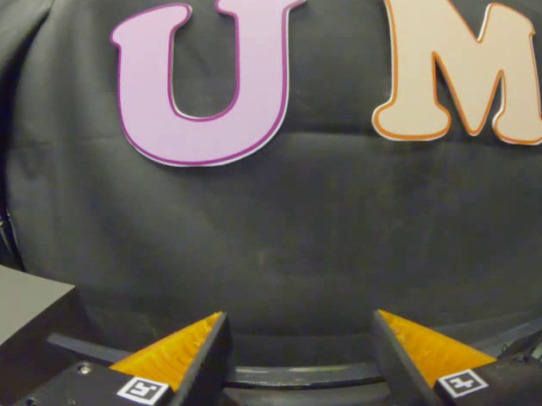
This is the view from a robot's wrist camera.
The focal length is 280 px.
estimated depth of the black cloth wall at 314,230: 371 mm
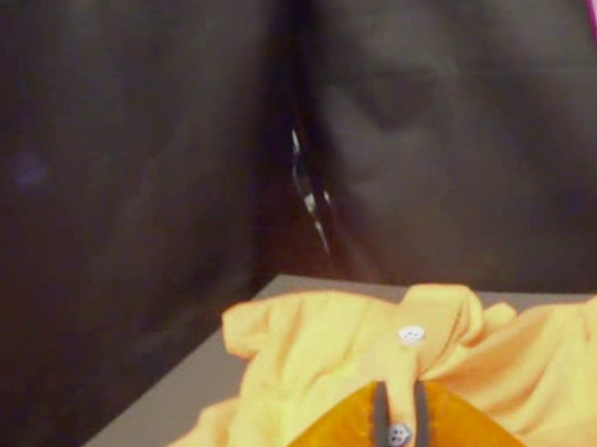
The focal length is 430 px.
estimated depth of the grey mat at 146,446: 238 mm
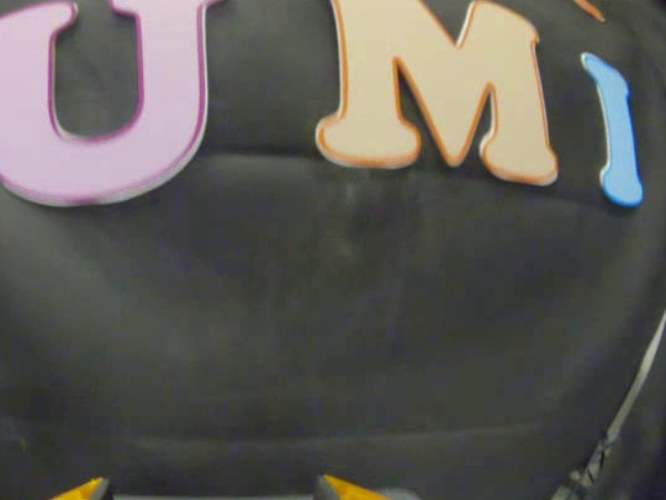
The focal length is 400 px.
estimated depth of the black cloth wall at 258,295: 403 mm
